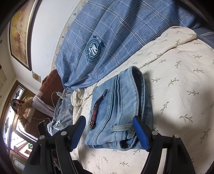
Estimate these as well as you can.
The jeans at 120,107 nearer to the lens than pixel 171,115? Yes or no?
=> no
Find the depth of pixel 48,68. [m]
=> I'd estimate 1.071 m.
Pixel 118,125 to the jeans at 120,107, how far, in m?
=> Close to 0.048 m.
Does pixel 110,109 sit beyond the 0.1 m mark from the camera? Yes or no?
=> yes
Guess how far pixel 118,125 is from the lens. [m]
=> That's 0.142 m.
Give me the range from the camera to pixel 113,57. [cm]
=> Roughly 38.3 cm from the viewpoint.
